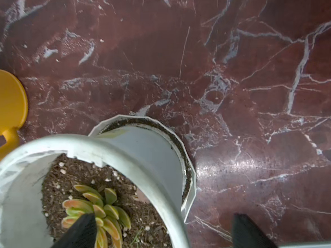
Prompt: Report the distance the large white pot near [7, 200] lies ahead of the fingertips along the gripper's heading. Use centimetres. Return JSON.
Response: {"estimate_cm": 4.7}

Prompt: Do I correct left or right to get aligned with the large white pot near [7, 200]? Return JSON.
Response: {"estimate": "left"}

